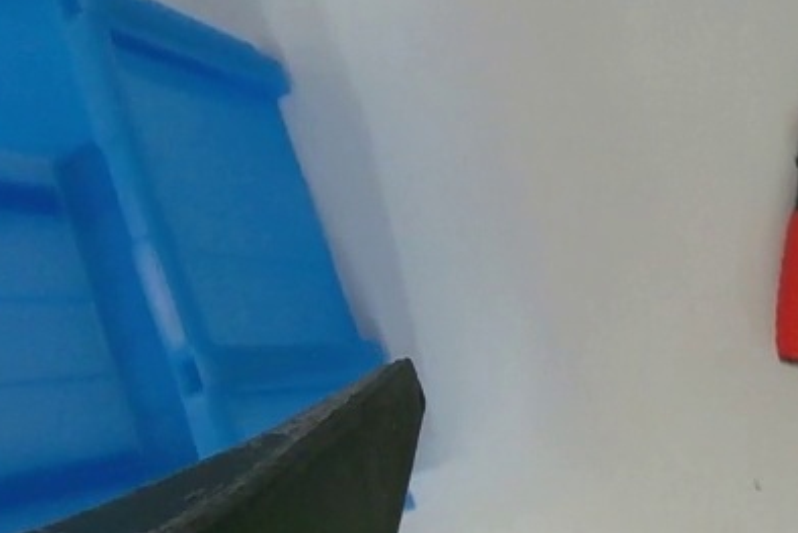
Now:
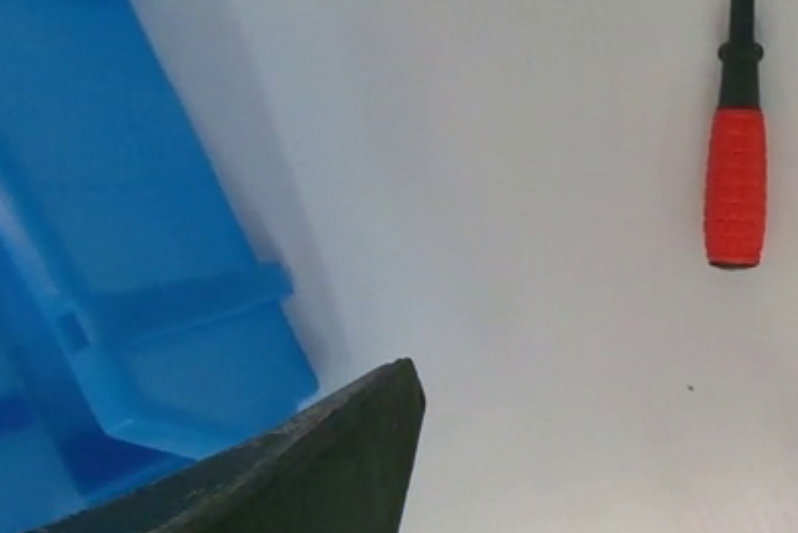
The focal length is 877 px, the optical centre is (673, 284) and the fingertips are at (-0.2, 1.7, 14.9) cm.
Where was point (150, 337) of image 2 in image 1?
[257, 389]
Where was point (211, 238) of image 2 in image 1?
[322, 312]
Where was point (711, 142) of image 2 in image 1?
[785, 243]
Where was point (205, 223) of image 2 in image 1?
[319, 300]
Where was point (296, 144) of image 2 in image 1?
[406, 235]
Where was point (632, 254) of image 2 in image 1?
[707, 349]
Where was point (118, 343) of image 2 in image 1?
[228, 390]
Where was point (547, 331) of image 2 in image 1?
[622, 420]
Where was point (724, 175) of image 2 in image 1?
[796, 273]
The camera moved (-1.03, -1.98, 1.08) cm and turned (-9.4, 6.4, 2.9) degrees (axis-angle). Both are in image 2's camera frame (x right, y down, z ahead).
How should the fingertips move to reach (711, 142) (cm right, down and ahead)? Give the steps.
Same point in image 1: (785, 243)
Lens distortion: small
Without the rotation = (785, 243) rotated by (9.4, -6.4, -2.9) degrees = (682, 94)
Shift in y = 94 - 142 = -48 px
Pixels from centre = 94 - 284 = -190 px
Depth = (focal length × move down - pixels from centre × move ahead) / shift = (877 × (-1.98) - (-190) × 1.08) / (-48) = (-1736.46 - (-205.2)) / (-48) = -1531.26 / (-48) = 31.9 cm
Right of the camera = (x - centre x) × depth / focal length = (711 - 673) × 31.9 / 877 = 1.4 cm
Down from the camera = (y - centre y) × depth / focal length = (142 - 284) × 31.9 / 877 = -5.2 cm
Offset = (right, down, depth) - fingertips = (1.4, -5.2, 31.9) - (-0.2, 1.7, 14.9) = (1.6, -6.9, 17.0) cm
Would the fingertips close on that exact spot? no
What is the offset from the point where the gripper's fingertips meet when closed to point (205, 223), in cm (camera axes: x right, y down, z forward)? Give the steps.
Same point in image 1: (319, 300)
Lens distortion: small
Without the rotation = (319, 300) rotated by (9.4, -6.4, -2.9) degrees = (193, 174)
Shift in y = 174 - 223 = -49 px
Pixels from centre = 174 - 284 = -110 px
Depth = (focal length × move down - pixels from centre × move ahead) / shift = (877 × (-1.98) - (-110) × 1.08) / (-49) = (-1736.46 - (-118.8)) / (-49) = -1617.66 / (-49) = 33.0 cm
Right of the camera ≈ -17.8 cm
Down from the camera ≈ -2.3 cm
Offset = (right, down, depth) - fingertips = (-17.8, -2.3, 33.0) - (-0.2, 1.7, 14.9) = (-17.6, -4.0, 18.1) cm
Would the fingertips close on that exact spot? no
